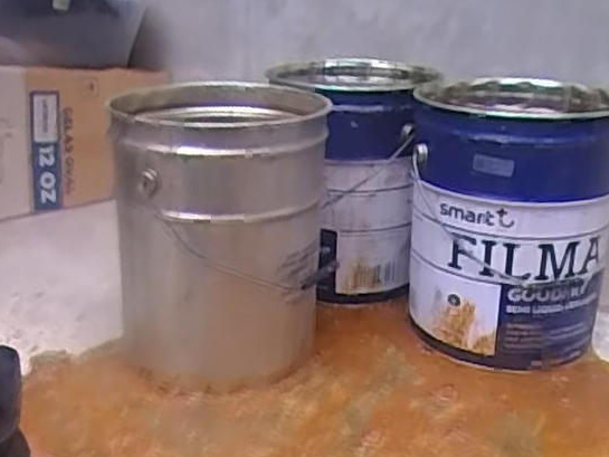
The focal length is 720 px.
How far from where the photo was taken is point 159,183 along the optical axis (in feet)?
2.696

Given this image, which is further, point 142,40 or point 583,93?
point 142,40

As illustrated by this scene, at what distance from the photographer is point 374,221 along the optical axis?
1.088m

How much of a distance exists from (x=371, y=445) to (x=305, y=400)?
0.397ft

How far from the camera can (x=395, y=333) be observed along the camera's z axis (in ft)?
3.549

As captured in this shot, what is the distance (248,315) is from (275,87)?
1.151 ft

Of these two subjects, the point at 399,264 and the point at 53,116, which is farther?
the point at 53,116

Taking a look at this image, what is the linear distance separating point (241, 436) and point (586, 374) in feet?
1.538

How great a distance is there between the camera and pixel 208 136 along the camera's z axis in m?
0.814

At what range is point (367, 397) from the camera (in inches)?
36.50

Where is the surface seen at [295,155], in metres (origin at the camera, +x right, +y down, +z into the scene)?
(-0.010, -0.084, 0.830)

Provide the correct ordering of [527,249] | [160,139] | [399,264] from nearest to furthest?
[160,139], [527,249], [399,264]

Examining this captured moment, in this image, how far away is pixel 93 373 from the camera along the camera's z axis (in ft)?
3.181

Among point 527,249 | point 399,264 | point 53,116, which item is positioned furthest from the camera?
point 53,116

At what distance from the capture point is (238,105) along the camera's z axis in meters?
1.032

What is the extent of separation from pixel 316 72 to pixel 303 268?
17.65 inches

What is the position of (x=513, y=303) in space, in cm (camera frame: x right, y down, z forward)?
(27.0, 9.7, 94.2)

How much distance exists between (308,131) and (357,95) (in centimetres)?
23.2

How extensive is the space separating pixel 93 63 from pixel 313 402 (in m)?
0.953

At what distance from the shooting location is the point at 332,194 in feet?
3.541

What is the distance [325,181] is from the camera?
1.085 meters

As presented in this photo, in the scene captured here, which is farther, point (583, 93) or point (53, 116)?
point (53, 116)

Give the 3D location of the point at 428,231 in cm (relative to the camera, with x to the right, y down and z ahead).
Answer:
(17.0, 0.4, 99.6)
